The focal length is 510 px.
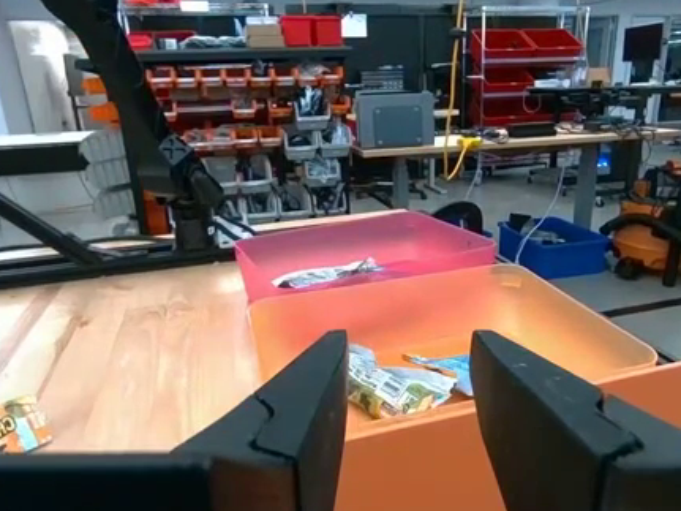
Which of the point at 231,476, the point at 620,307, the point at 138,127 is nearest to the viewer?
the point at 231,476

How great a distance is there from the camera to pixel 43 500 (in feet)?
0.12

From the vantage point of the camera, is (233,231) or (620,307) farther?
(620,307)

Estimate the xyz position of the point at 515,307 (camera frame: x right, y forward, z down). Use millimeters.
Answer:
(166, 478, 49)

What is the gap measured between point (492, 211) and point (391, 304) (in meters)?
3.27

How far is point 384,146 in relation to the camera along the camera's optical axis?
2352 mm

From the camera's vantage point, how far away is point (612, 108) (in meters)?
3.35

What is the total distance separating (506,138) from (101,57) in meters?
2.31

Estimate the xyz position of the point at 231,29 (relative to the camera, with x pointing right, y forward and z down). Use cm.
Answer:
(-53.3, 255.1, -111.1)

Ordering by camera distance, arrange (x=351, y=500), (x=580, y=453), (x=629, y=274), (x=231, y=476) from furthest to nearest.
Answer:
(x=629, y=274)
(x=351, y=500)
(x=580, y=453)
(x=231, y=476)

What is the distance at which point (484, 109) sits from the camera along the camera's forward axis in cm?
345.3

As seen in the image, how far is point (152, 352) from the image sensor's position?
1.660ft

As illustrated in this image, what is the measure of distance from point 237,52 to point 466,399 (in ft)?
6.95

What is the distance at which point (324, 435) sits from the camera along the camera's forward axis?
7.5 cm

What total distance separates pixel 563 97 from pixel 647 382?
356.3 cm

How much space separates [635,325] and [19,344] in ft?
7.44

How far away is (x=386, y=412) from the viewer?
0.36m

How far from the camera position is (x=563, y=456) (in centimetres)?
6.7

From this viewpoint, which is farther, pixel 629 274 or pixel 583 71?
pixel 583 71

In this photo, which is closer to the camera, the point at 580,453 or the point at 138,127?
the point at 580,453

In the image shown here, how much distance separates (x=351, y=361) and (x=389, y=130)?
2046 mm

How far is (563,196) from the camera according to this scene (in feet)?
11.96

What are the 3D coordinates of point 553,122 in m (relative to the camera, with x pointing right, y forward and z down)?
(1.340, 3.165, -0.832)
